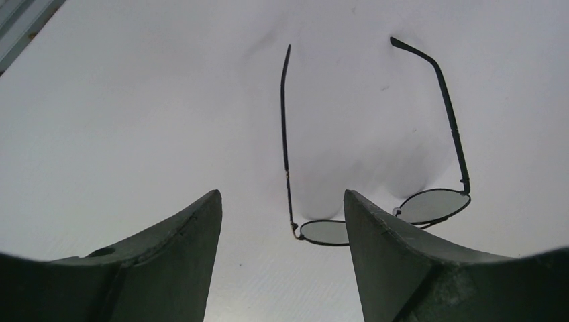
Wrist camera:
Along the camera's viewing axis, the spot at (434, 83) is 0.26 meters out.
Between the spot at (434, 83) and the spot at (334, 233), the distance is 0.16 meters.
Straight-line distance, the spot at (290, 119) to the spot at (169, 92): 0.10 meters.
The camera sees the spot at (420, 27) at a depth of 0.26 meters.
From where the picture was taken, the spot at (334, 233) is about 0.25 meters away.
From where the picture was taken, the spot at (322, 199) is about 0.25 meters away.
